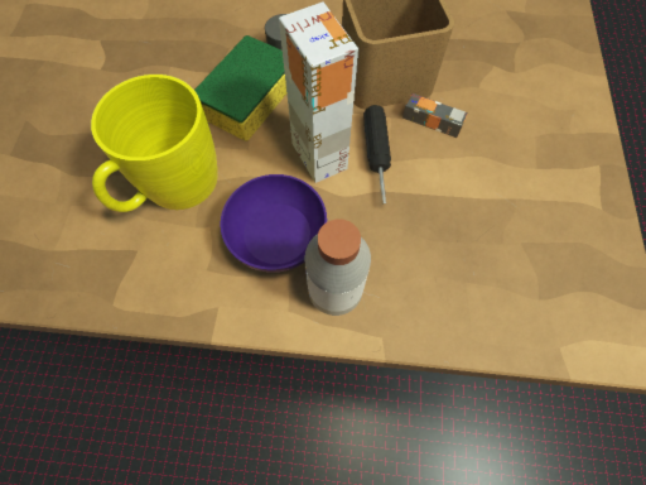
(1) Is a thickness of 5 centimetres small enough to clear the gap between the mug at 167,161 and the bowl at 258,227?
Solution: No
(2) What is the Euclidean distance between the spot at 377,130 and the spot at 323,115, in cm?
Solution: About 11 centimetres
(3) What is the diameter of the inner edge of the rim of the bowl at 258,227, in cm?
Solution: About 9 centimetres
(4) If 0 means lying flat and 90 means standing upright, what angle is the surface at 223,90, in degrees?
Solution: About 0°
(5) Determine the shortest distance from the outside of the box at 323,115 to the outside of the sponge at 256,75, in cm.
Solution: About 4 centimetres
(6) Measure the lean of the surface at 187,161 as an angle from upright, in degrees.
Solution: About 1°
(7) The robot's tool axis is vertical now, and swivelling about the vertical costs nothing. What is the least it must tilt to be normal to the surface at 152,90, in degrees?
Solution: About 90°
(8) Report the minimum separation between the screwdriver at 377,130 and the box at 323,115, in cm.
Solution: About 2 centimetres
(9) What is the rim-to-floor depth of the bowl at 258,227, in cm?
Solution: About 3 centimetres
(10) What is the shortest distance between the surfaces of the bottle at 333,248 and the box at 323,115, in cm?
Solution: About 9 centimetres
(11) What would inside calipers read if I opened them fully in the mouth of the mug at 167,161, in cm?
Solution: About 8 centimetres
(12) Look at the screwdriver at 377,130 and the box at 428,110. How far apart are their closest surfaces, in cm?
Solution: About 2 centimetres
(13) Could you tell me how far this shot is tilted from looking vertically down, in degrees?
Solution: About 24°
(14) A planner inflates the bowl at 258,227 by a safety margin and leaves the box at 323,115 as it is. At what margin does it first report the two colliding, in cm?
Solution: About 2 centimetres
